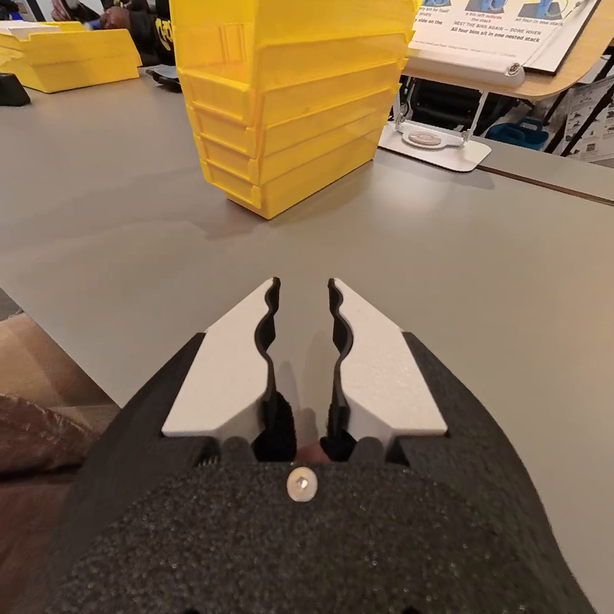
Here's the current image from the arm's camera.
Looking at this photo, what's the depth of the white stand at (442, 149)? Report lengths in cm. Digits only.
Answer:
48.7
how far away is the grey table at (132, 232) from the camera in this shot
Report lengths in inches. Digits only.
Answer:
11.4
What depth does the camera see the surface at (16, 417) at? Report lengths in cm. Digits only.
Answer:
19.8
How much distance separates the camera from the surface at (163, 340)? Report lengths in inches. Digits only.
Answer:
8.1
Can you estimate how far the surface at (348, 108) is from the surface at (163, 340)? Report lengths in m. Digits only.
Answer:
0.339
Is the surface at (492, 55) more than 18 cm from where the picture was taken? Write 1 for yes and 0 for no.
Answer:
1
